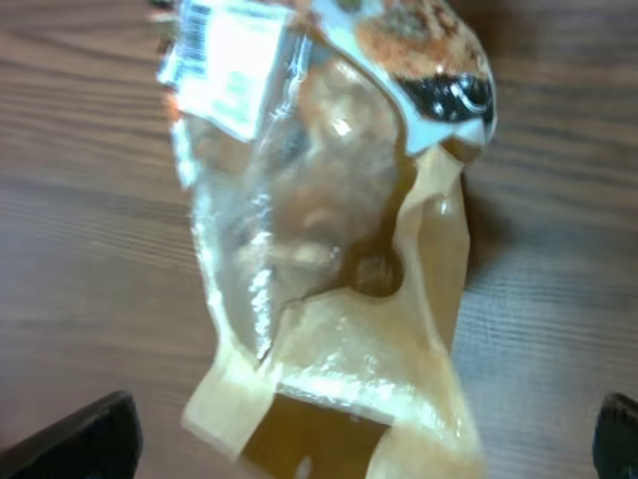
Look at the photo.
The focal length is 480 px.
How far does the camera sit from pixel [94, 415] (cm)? It's 8.5 cm away.
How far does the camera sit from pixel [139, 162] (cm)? It's 22.7 cm away.
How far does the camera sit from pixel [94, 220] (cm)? It's 25.7 cm away.
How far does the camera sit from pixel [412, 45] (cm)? It's 11.9 cm away.
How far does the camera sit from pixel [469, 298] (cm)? It's 19.1 cm away.
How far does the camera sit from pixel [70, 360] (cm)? It's 33.3 cm away.
